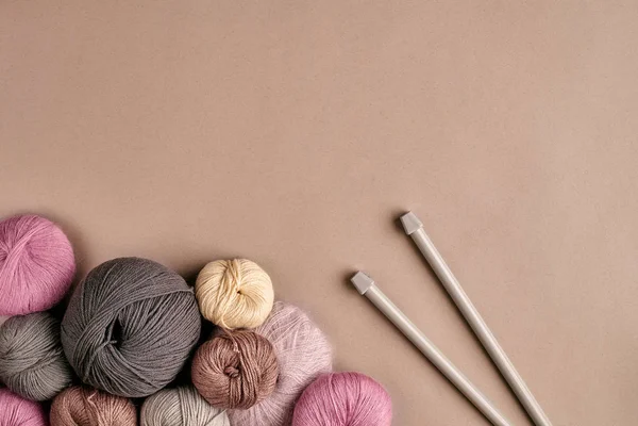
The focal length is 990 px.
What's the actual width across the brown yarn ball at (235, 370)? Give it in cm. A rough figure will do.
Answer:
7 centimetres
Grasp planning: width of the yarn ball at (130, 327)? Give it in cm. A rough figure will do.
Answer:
11 centimetres
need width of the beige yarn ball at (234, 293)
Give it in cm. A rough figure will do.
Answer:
6 centimetres
